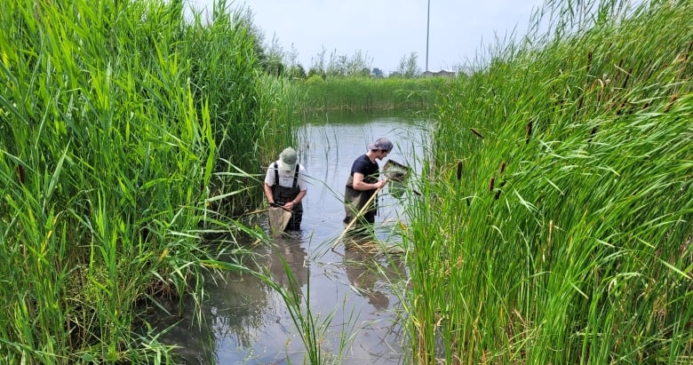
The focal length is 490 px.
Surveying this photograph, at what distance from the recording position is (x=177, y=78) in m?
3.34

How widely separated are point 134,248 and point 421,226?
6.25ft

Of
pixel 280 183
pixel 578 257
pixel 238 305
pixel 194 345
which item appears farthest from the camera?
pixel 280 183

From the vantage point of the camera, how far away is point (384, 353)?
3402mm

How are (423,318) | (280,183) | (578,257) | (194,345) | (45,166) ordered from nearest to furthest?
(578,257)
(45,166)
(423,318)
(194,345)
(280,183)

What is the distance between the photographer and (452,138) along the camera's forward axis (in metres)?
5.41

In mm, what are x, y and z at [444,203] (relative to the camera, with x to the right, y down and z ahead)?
(643, 140, 3189)

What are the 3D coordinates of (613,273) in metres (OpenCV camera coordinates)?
(1.14, 0.39, 2.08)

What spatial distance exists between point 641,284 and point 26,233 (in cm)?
286

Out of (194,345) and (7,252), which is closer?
(7,252)

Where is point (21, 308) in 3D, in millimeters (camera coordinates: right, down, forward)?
(-1507, 586, 2260)

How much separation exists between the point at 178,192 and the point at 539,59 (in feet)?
11.3

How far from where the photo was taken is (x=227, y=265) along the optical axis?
2.46 m

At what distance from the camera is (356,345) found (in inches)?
137

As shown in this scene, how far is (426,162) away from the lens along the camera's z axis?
3.93 m

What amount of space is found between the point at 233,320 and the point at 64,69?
223cm

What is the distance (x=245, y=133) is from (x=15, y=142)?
3.52 metres

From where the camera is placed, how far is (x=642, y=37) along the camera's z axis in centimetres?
348

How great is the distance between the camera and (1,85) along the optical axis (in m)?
2.36

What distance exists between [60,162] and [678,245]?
2.69m

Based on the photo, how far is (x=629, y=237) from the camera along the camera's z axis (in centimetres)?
193

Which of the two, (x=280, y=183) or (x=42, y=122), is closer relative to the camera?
(x=42, y=122)

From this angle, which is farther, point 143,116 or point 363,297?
point 363,297
